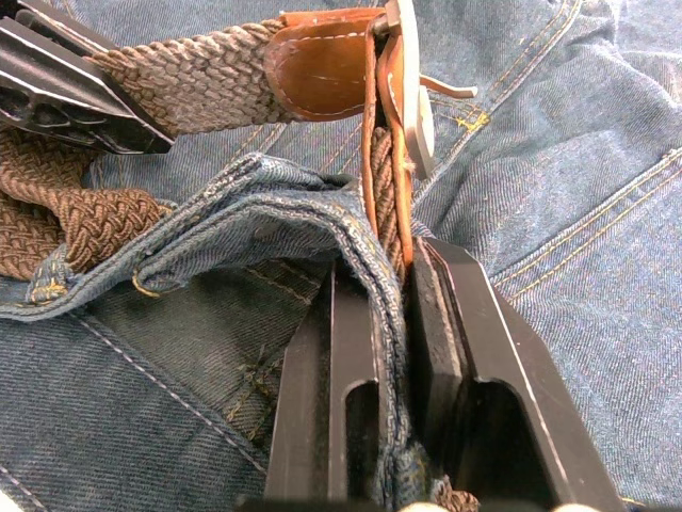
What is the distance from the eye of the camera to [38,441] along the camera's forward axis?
3.80 inches

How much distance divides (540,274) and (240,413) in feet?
0.333

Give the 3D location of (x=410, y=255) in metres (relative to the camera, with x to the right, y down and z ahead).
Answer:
(0.012, 0.001, 0.074)

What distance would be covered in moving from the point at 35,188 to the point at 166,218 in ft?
0.200

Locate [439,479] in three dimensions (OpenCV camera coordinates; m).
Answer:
(0.014, 0.035, 0.063)

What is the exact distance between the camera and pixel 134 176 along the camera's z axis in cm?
15.5

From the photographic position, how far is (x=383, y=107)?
0.270ft

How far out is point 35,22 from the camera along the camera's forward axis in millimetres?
119

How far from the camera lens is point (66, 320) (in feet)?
0.366

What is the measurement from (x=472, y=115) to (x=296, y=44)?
4.21 inches

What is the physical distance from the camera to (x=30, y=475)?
9.3 cm

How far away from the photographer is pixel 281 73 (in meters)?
0.110

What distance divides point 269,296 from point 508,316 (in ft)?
0.236

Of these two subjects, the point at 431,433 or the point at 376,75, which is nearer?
the point at 431,433

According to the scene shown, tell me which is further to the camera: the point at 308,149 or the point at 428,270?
the point at 308,149

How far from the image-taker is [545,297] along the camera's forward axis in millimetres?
134

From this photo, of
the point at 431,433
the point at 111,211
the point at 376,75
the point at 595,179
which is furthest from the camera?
the point at 595,179

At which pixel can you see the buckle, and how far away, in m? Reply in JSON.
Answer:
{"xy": [410, 75], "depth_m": 0.082}
